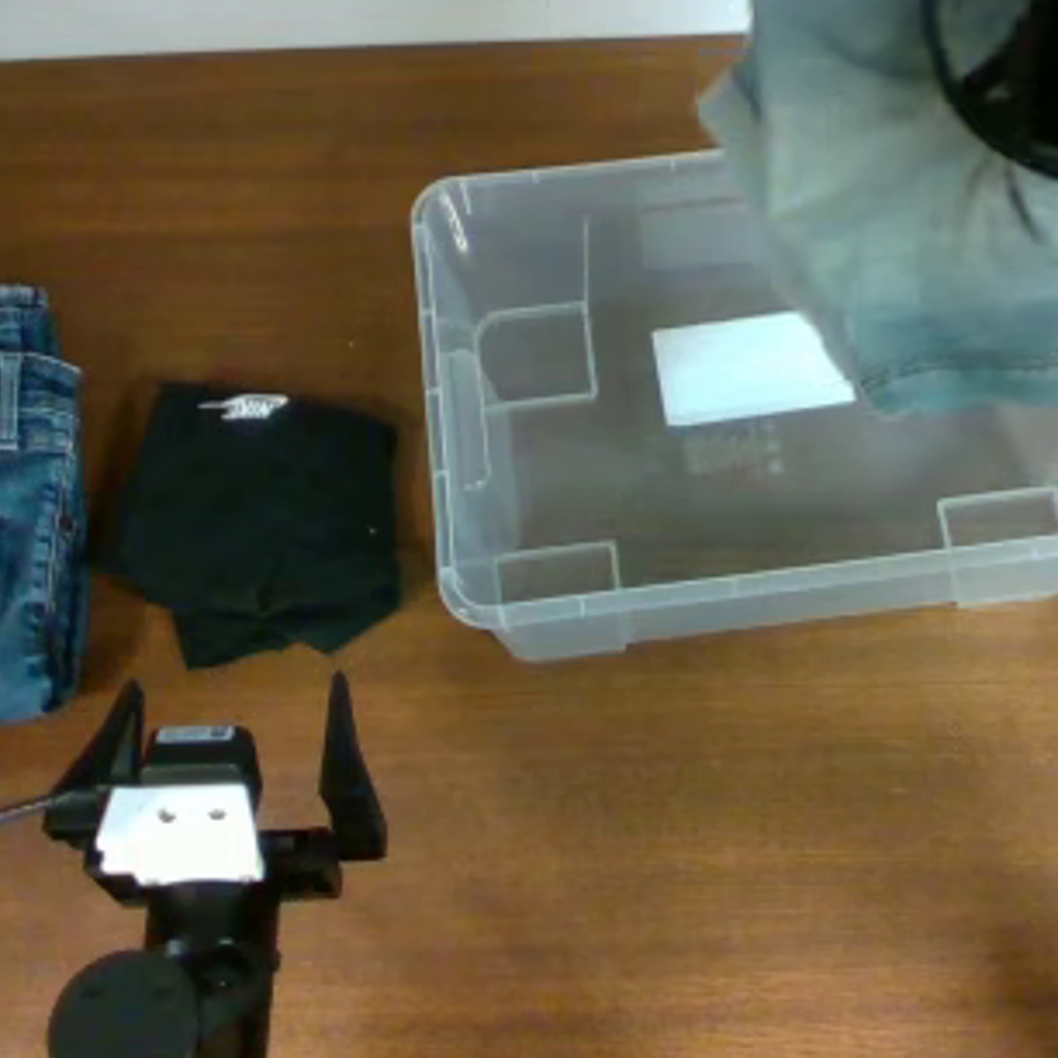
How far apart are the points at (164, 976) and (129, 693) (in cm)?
19.2
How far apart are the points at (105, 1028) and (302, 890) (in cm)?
15.0
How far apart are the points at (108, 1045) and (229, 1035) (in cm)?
5.3
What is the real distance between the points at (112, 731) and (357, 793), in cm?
12.5
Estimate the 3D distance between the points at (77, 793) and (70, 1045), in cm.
14.4
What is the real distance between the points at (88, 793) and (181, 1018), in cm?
15.1
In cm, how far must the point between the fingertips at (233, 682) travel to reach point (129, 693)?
4.8
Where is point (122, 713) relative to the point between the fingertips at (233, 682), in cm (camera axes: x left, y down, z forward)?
4.5, 1.2, -2.3
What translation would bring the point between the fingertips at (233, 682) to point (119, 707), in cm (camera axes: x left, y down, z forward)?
4.7, 0.9, -2.1
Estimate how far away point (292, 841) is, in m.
0.699
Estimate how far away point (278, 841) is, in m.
0.699
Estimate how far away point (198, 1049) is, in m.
0.593
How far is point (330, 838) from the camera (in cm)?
74.2
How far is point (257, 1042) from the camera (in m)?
0.671
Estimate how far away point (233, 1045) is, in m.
0.630
